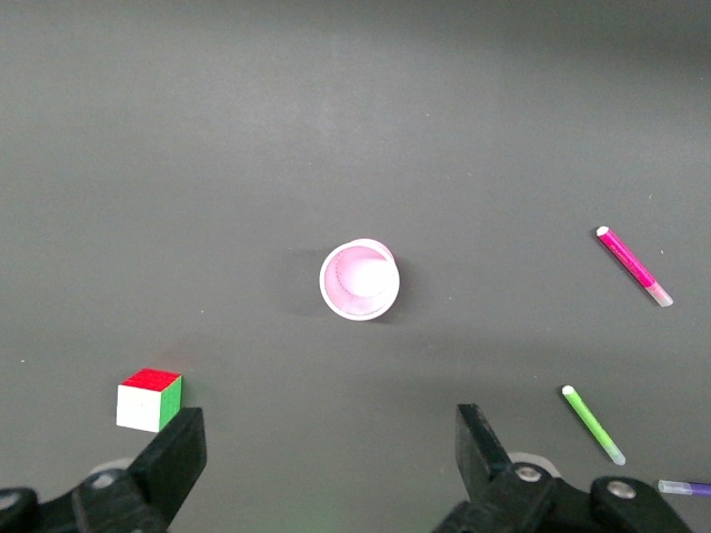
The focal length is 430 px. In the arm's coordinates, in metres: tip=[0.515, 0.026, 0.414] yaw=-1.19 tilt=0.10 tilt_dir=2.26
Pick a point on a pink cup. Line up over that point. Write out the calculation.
Pink cup: pixel (359, 280)
Spot straight below the gripper: (381, 281)
Offset right in the picture ≈ -0.029 m
Offset up in the picture ≈ 0.002 m
Picture right, in the arm's axes = (cos(yaw), sin(yaw)) = (cos(-1.19), sin(-1.19)) = (0.372, -0.928)
Picture up, in the arm's axes = (-sin(yaw), cos(yaw)) = (0.928, 0.372)
Move = offset right × picture right + offset up × picture up = -0.029 × (0.372, -0.928) + 0.002 × (0.928, 0.372) = (-0.009, 0.028) m
Goal = tip + move = (0.515, 0.026) + (-0.009, 0.028) = (0.506, 0.054) m
Distance to move = √((-0.009)² + 0.028²) = 0.029 m
Lined up before the move (within 0.02 m)? 0.029 ≥ 0.02, so no
